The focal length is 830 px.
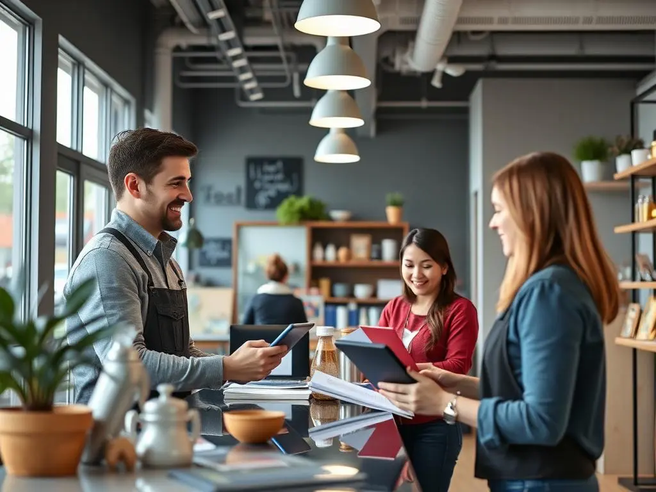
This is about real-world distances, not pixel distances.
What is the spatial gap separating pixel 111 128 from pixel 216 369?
451 cm

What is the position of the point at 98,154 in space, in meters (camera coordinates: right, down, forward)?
(-1.70, -0.68, 6.12)

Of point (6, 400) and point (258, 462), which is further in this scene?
point (6, 400)

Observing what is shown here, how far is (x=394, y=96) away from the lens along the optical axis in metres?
9.17

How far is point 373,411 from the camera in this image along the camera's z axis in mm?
2436

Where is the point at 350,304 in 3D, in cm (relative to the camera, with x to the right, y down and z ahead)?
(23, 61, 858)

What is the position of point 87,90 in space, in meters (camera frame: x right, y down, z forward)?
(-1.69, -1.10, 5.81)

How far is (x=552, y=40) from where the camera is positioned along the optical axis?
7.29m

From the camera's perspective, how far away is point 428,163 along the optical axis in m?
9.24

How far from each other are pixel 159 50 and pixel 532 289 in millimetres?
5895

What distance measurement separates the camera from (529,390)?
5.17 ft

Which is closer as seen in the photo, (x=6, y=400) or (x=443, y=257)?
(x=443, y=257)

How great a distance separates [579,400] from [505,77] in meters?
7.92

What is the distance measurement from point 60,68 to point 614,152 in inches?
162

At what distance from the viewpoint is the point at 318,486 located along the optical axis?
1.43 m

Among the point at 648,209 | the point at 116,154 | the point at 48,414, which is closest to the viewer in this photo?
the point at 48,414

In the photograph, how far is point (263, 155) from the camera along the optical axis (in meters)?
9.29

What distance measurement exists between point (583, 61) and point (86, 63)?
5.19 meters

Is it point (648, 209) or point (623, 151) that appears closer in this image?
point (648, 209)

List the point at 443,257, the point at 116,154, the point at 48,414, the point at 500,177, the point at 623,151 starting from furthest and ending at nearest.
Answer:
the point at 623,151
the point at 443,257
the point at 116,154
the point at 500,177
the point at 48,414

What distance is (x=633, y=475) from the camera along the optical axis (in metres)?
5.54

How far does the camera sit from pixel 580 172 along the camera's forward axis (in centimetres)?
737

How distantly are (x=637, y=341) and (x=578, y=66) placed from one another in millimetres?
3205
